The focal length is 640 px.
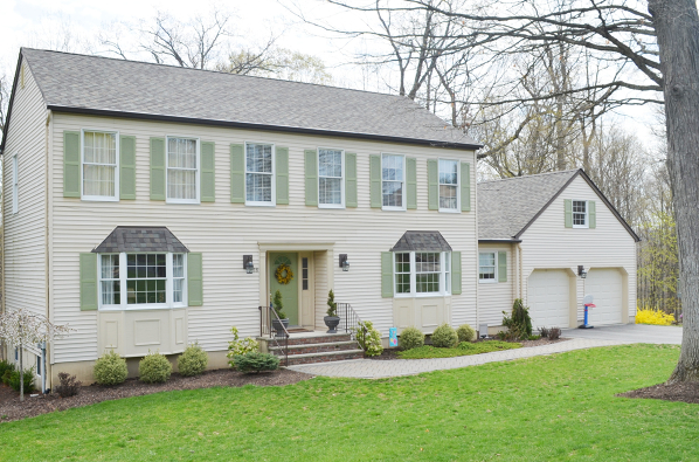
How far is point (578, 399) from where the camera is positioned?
10246 mm

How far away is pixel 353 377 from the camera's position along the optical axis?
536 inches

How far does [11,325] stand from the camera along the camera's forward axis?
41.9 ft

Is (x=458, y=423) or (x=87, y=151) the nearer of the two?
(x=458, y=423)

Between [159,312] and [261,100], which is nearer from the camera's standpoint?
[159,312]

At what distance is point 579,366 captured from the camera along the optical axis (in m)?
14.0

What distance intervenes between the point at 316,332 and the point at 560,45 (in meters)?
9.72

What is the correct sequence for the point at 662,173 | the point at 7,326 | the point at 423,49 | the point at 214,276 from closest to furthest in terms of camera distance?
the point at 423,49, the point at 7,326, the point at 214,276, the point at 662,173

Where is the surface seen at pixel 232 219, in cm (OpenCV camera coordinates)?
(-286, -28, 1571)

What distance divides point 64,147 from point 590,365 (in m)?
12.3

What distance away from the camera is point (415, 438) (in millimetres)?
8548

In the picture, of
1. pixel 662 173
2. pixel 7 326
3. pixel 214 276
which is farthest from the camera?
pixel 662 173

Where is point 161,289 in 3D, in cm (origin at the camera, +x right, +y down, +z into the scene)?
(-425, 133, 1459)

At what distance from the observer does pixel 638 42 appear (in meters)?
10.6

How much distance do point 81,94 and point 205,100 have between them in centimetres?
302

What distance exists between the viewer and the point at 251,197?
1609 centimetres

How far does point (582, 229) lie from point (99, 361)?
1660cm

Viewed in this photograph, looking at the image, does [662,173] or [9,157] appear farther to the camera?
[662,173]

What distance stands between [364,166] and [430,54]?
843 centimetres

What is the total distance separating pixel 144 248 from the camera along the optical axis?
1422 centimetres

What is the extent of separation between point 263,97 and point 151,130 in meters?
3.86

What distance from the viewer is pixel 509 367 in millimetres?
14290

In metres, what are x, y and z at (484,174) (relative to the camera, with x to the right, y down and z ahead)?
(7.09, -2.93, 34.00)
